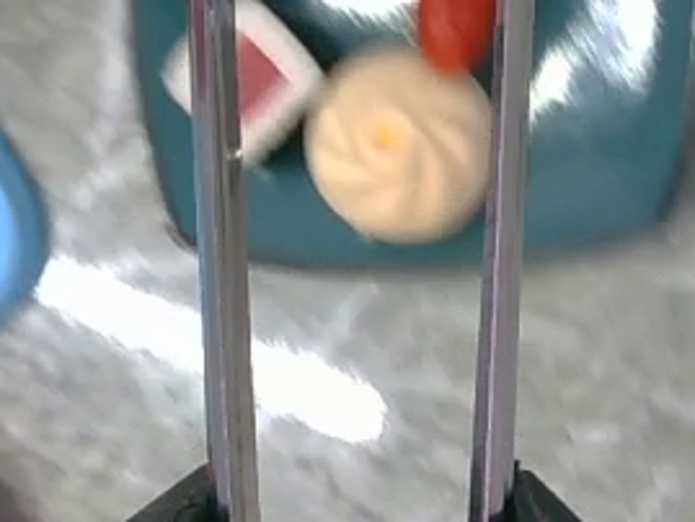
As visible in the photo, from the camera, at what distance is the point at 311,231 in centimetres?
34.3

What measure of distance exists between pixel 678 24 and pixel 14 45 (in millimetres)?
242

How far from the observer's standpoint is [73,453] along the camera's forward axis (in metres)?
0.41

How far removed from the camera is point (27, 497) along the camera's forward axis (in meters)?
0.42

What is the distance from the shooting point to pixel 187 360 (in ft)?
1.26

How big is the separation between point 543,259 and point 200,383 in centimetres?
13.8

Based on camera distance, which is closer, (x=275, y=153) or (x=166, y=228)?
(x=275, y=153)

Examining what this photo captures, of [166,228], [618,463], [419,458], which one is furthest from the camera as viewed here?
[166,228]

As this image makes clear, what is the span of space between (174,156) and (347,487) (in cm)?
13.3

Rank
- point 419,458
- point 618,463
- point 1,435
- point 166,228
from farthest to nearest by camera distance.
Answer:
point 1,435 > point 166,228 > point 419,458 > point 618,463

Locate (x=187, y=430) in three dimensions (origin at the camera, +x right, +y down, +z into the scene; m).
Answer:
(-0.061, 0.065, 0.389)

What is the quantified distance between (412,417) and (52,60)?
18.8 cm

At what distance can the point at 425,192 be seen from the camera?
306 mm

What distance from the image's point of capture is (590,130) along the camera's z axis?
0.31 meters

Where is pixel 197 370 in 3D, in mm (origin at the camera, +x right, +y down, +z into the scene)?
(-56, 42, 385)

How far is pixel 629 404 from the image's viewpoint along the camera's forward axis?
0.33m

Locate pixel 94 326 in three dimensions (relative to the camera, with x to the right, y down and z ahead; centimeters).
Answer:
(-9.8, 2.6, 39.8)

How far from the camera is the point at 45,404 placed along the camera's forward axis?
40.9 cm

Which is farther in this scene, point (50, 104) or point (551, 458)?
point (50, 104)

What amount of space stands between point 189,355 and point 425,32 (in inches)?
6.04

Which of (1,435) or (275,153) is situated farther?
(1,435)

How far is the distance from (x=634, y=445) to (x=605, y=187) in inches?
3.53

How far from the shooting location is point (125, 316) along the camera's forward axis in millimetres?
393
